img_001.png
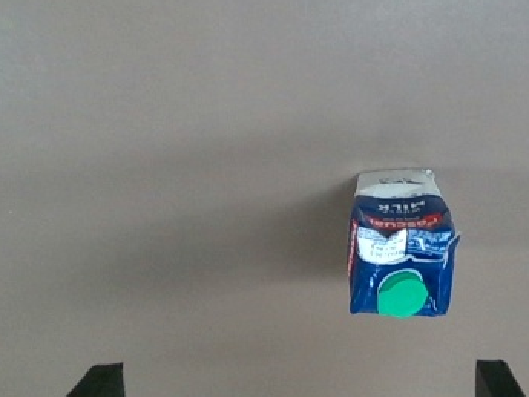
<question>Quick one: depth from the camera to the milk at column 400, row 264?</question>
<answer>around 0.393 m</answer>
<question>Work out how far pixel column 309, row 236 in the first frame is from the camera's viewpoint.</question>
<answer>around 0.598 m</answer>
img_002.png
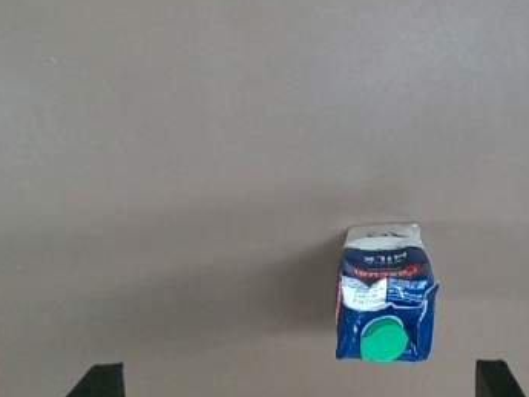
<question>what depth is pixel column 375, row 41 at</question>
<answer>around 0.578 m</answer>
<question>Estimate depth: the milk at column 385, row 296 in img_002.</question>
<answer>around 0.424 m</answer>
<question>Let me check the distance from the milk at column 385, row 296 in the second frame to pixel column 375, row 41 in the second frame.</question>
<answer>around 0.276 m</answer>
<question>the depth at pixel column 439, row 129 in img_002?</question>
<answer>around 0.582 m</answer>
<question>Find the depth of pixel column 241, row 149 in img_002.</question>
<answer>around 0.617 m</answer>
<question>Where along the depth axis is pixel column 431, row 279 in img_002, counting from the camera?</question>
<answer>around 0.437 m</answer>
